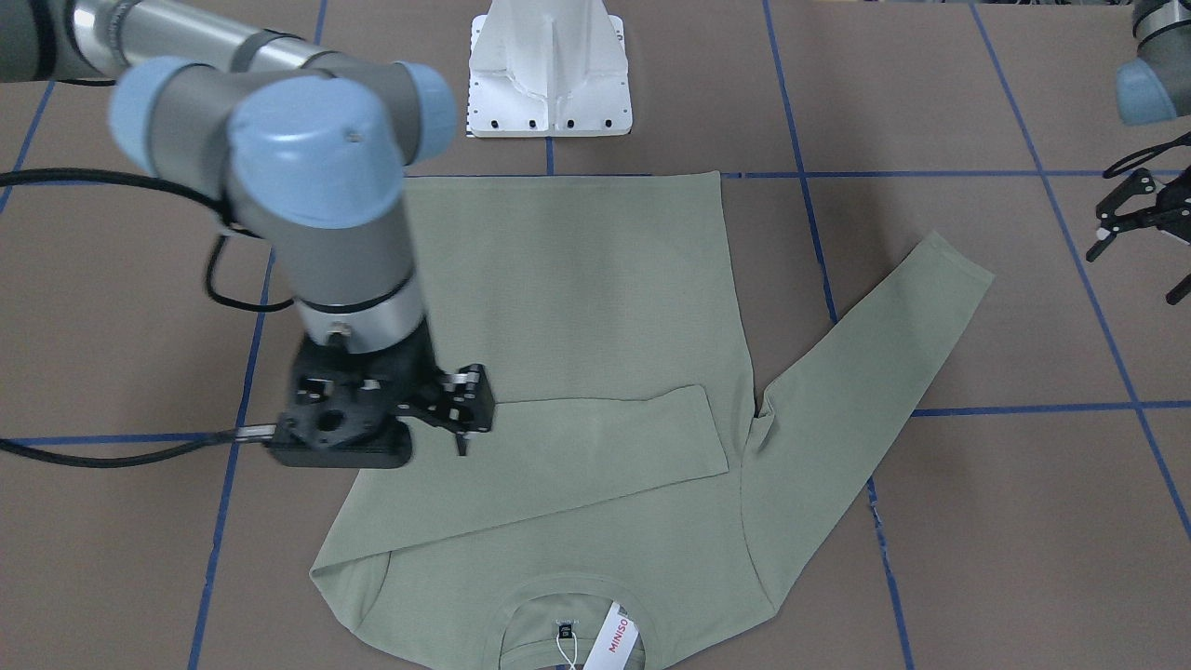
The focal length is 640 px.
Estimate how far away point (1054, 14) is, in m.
1.204
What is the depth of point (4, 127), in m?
0.985
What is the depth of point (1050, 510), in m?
0.813
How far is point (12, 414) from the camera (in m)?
0.809
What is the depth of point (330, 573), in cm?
74.5
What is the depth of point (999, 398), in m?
0.880
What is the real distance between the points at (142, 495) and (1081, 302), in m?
1.304
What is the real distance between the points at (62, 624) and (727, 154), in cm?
105.8
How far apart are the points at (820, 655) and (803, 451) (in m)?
0.236
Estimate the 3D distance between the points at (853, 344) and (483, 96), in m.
0.692
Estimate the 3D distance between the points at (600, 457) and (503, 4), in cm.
66.8
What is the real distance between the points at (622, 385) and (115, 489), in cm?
63.4
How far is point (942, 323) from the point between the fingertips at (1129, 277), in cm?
22.3
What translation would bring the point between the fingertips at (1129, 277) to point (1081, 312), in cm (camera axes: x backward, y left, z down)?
-20.6, -10.1, 3.0
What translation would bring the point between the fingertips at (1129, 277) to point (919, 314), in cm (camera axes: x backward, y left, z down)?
-19.3, 14.2, 3.3
